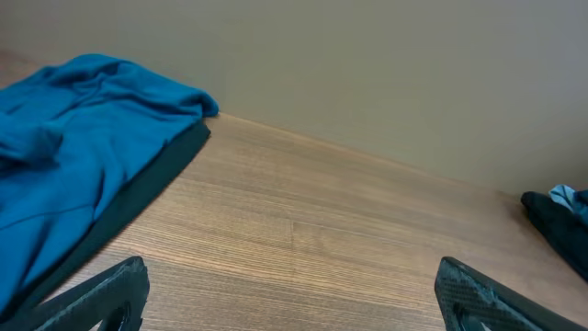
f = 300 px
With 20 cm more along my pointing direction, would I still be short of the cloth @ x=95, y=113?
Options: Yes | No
Yes
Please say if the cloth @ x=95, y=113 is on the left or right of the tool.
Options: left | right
left
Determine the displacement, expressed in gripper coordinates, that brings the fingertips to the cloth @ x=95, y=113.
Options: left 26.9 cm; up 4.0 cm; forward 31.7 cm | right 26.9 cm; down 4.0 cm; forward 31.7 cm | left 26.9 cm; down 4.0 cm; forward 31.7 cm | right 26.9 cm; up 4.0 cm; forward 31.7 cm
left 26.9 cm; down 4.0 cm; forward 31.7 cm
